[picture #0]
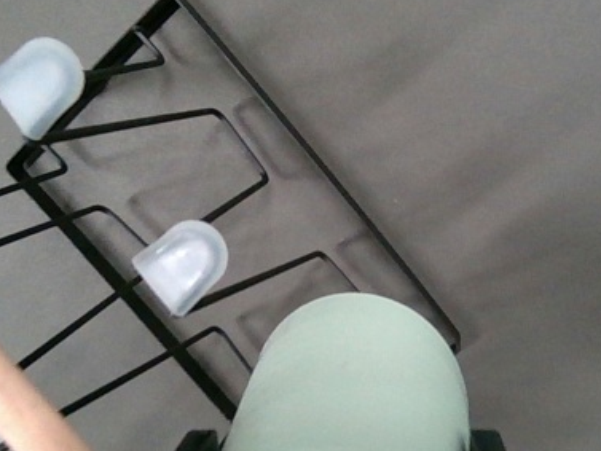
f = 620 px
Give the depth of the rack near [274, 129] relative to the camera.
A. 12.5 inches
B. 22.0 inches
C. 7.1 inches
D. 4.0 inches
A.
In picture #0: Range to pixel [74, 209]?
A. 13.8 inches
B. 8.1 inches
A.
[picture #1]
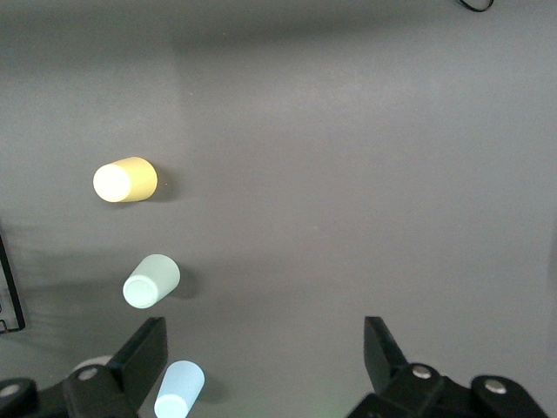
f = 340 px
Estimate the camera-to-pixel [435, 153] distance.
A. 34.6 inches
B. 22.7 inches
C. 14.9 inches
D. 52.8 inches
B.
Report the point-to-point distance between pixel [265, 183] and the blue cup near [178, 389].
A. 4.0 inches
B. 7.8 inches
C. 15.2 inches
C.
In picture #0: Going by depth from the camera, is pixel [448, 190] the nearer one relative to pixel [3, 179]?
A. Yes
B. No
A.
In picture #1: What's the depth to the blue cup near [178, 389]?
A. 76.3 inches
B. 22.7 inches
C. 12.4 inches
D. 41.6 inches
B.
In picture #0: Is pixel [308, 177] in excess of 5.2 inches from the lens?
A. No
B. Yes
B.
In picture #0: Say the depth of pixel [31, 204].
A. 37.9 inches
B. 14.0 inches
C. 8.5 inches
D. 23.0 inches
B.
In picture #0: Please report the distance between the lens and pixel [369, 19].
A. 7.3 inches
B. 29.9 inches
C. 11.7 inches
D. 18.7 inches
C.
